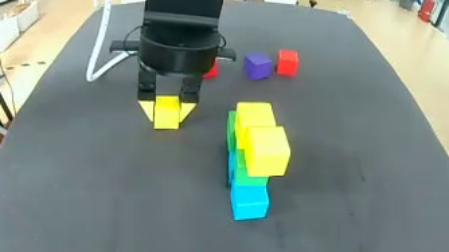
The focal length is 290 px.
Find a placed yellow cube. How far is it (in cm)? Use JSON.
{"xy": [167, 111], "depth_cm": 33.0}
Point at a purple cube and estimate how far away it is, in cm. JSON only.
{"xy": [258, 65], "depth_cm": 40.1}
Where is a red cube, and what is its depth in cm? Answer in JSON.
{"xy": [289, 60], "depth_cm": 41.7}
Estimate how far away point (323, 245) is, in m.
0.262
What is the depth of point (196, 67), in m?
0.216
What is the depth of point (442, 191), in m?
0.316
